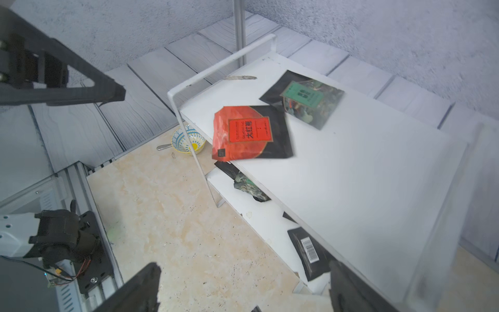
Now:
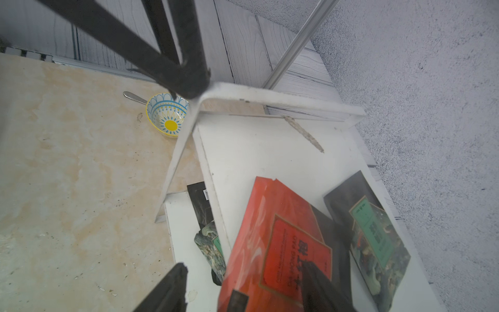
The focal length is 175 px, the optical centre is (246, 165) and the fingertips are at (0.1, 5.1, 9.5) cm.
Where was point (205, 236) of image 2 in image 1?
[239, 181]
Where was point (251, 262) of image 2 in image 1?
[222, 137]
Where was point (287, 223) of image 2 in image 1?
[236, 119]
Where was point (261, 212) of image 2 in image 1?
[220, 121]
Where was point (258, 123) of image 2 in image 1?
[209, 91]
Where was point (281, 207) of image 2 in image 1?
[231, 115]
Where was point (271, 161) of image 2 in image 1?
[223, 102]
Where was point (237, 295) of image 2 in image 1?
[220, 150]
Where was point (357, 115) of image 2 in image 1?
[270, 40]
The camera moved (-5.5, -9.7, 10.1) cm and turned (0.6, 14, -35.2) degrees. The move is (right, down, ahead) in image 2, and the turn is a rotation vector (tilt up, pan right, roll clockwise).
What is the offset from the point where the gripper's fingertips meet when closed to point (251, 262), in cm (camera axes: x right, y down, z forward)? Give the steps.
Match in image 1: (222, 137)
Lens distortion: small
Without the rotation = (222, 137) rotated by (-0.6, -14, 35.2) degrees = (201, 115)
Shift in y = 115 - 262 = -147 px
Pixels from centre = 115 - 165 = -50 px
Depth = (focal length * move down - pixels from centre * move ahead) / shift = (175 * (-9.7) - (-50) * 10.1) / (-147) = (-1697.5 - (-505)) / (-147) = -1192.5 / (-147) = 8.1 cm
Right of the camera: about 0.3 cm
Down from the camera: about 4.2 cm
From the fingertips = (right, down, depth) - fingertips = (0.3, 4.2, 8.1) - (0.1, 5.1, 9.5) = (0.2, -0.9, -1.4) cm
Between the fingers? maybe
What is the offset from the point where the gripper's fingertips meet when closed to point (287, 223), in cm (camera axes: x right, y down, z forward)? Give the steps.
Match in image 1: (236, 119)
Lens distortion: small, but non-square pixels can throw off triangulation
Estimated depth: about 10.8 cm
Right of the camera: about 2.5 cm
Down from the camera: about 3.3 cm
From the fingertips = (right, down, depth) - fingertips = (2.5, 3.3, 10.8) - (0.1, 5.1, 9.5) = (2.4, -1.8, 1.3) cm
Between the fingers? no
